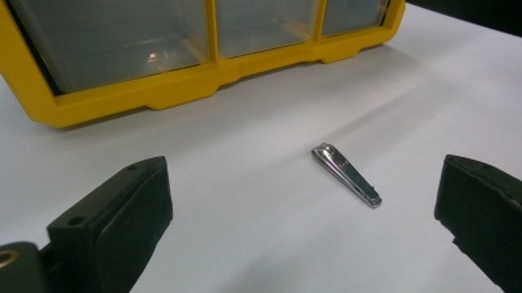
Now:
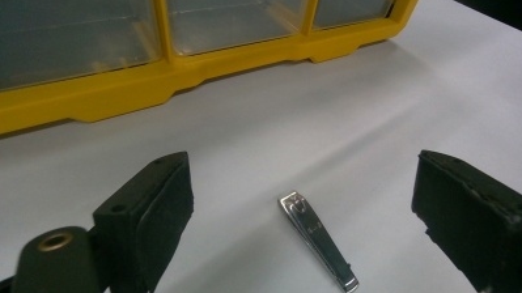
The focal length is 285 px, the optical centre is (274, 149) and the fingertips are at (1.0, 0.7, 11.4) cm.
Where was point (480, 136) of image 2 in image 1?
[472, 108]
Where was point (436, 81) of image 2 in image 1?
[429, 72]
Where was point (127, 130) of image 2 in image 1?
[187, 114]
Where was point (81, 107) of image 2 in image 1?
[155, 96]
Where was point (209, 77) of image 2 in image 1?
[246, 75]
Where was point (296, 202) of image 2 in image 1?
[327, 148]
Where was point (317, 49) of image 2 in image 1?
[327, 51]
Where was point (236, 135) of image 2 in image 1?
[269, 114]
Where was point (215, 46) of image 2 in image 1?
[248, 51]
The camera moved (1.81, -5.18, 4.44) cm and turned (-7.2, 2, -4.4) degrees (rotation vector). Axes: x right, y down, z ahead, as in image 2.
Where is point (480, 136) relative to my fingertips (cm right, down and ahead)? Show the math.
Same point in image 1: (472, 108)
Lens distortion: small
With the camera's turn undone = (472, 108) rotated by (7.2, -2, 4.4) degrees = (466, 87)
Disparity in y = 87 - 136 = -49 px
Pixels from centre = 87 - 149 = -62 px
Depth = (focal length * move down - pixels from centre * move ahead) / disparity = (285 * (-5.18) - (-62) * 4.44) / (-49) = (-1476.3 - (-275.28)) / (-49) = -1201.02 / (-49) = 24.5 cm
Right of the camera ~ 17.9 cm
Down from the camera ~ -1.1 cm
From the fingertips = (right, down, depth) - fingertips = (17.9, -1.1, 24.5) - (1.0, 0.7, 11.4) = (16.9, -1.8, 13.1) cm
Between the fingers? no
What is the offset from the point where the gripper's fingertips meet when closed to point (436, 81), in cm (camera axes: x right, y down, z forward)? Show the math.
Same point in image 1: (429, 72)
Lens distortion: small
With the camera's turn undone = (429, 72) rotated by (7.2, -2, 4.4) degrees = (429, 46)
Disparity in y = 46 - 81 = -35 px
Pixels from centre = 46 - 149 = -103 px
Depth = (focal length * move down - pixels from centre * move ahead) / disparity = (285 * (-5.18) - (-103) * 4.44) / (-35) = (-1476.3 - (-457.32)) / (-35) = -1018.98 / (-35) = 29.1 cm
Right of the camera = (x - centre x) * depth / focal length = (436 - 274) * 29.1 / 285 = 16.5 cm
Down from the camera = (y - centre y) * depth / focal length = (81 - 149) * 29.1 / 285 = -6.9 cm
From the fingertips = (right, down, depth) - fingertips = (16.5, -6.9, 29.1) - (1.0, 0.7, 11.4) = (15.5, -7.6, 17.7) cm
Between the fingers? no
